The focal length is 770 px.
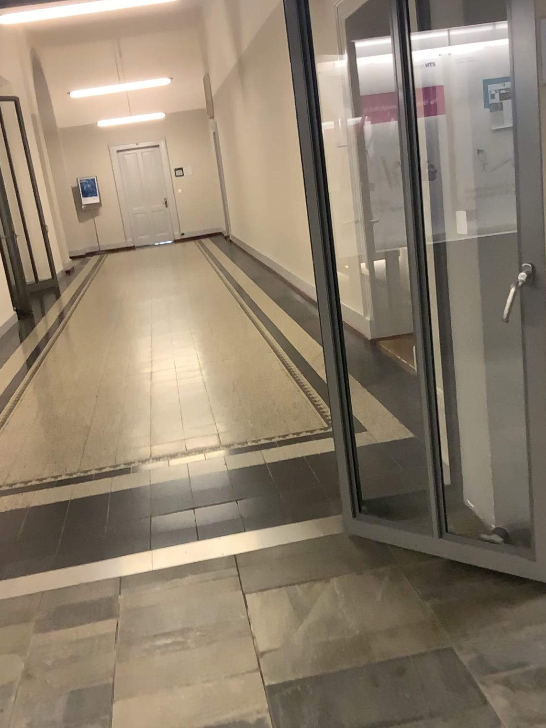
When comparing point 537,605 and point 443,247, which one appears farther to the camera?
point 443,247

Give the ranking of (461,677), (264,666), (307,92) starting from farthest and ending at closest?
(307,92) > (264,666) > (461,677)

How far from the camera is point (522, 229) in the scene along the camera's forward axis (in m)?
2.28

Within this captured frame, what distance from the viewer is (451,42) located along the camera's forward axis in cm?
269

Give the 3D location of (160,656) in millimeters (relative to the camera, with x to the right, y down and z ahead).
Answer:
(-362, 938, 2435)

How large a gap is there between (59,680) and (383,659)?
1.01 metres

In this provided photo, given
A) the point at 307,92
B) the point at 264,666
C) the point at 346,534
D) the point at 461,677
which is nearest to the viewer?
the point at 461,677

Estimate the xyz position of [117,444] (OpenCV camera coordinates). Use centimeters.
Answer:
(-91, 47, 442)

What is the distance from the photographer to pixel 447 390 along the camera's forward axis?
3.10 meters

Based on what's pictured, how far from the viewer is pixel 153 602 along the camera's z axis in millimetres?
2748

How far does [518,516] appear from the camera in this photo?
8.87 feet

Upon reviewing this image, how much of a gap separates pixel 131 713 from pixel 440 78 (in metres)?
2.34

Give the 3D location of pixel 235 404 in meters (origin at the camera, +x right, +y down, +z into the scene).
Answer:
(-0.24, 0.26, 4.80)

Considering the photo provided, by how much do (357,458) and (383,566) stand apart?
3.06ft

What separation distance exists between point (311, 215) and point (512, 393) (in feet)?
3.15

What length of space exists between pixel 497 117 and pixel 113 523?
2.29 metres

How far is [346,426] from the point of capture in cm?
316

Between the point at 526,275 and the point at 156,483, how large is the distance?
2202 mm

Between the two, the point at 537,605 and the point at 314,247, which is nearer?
the point at 537,605

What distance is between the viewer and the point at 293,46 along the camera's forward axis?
2.63 meters

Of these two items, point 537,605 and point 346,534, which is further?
point 346,534

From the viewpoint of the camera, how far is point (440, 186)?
273 centimetres

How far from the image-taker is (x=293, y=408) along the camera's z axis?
4.66 metres
